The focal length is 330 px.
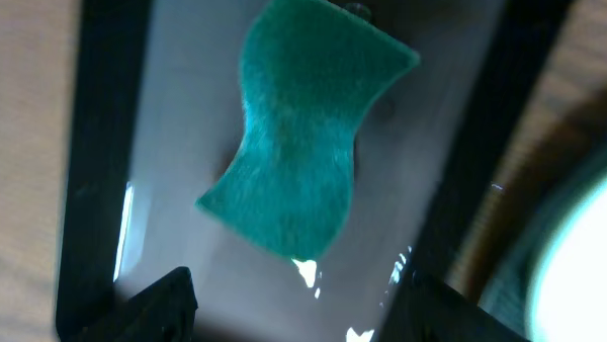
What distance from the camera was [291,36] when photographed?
0.139 metres

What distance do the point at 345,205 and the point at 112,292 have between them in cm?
17.1

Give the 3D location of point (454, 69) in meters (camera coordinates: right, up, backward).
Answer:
(0.075, 0.050, -0.161)

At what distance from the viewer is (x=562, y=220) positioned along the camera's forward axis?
161 millimetres

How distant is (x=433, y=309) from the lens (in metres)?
0.076

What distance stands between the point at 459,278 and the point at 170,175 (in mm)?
179

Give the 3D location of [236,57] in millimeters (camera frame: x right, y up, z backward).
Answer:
(-36, 61, -174)

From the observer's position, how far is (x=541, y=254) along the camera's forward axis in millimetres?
169

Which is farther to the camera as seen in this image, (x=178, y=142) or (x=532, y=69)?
(x=178, y=142)

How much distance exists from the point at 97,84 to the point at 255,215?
9.9cm

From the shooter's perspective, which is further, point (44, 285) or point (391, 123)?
point (44, 285)

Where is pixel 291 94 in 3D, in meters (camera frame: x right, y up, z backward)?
(-0.005, 0.034, -0.145)

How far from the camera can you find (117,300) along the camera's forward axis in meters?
0.220

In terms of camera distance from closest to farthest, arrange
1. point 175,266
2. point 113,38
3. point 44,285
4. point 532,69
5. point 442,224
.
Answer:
point 532,69
point 113,38
point 442,224
point 175,266
point 44,285

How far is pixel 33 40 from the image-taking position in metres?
0.189

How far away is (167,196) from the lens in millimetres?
199

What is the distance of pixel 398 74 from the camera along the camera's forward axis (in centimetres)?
14.1

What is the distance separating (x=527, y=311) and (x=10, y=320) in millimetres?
348

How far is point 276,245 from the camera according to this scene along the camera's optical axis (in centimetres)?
16.1

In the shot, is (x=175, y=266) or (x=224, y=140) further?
(x=175, y=266)

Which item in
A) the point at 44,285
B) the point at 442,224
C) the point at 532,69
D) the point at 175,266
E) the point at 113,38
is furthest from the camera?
the point at 44,285

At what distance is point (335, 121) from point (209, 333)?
16.7 cm

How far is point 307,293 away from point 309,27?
0.493ft
